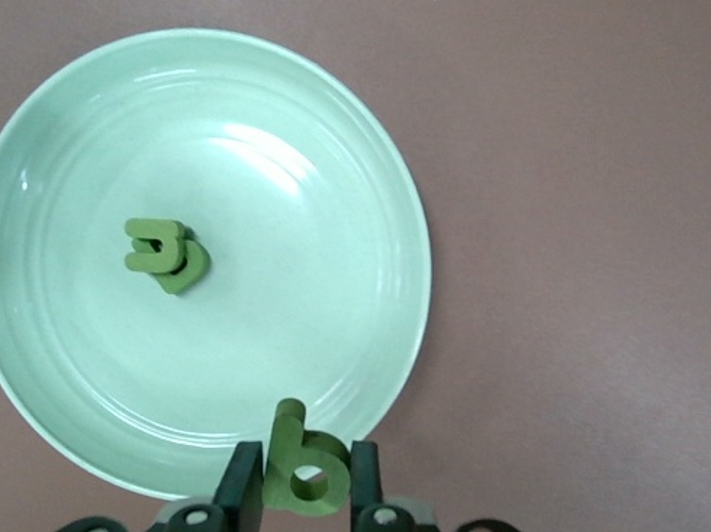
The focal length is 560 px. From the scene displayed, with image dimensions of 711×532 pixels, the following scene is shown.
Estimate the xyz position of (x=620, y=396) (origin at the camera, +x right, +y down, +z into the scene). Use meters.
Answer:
(0.120, 0.059, 0.256)

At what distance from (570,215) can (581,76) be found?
0.06 m

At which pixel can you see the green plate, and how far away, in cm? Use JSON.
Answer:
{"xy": [45, 147], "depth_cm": 24.5}

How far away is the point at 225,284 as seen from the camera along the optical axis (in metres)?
0.26

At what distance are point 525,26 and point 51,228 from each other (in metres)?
0.23

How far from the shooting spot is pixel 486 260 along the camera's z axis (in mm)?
254

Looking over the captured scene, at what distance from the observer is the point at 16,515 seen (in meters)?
0.27

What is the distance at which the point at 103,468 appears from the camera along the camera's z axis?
24.2 centimetres

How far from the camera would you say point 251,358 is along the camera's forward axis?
0.26 m

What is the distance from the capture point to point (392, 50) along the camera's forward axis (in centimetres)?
25.0

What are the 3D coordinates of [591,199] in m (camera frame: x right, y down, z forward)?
(0.104, -0.029, 0.250)

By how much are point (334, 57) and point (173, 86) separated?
7.2 cm

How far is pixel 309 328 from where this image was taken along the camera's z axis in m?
0.26

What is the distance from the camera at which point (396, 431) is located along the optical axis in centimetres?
26.1

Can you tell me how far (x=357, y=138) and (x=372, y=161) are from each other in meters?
0.01
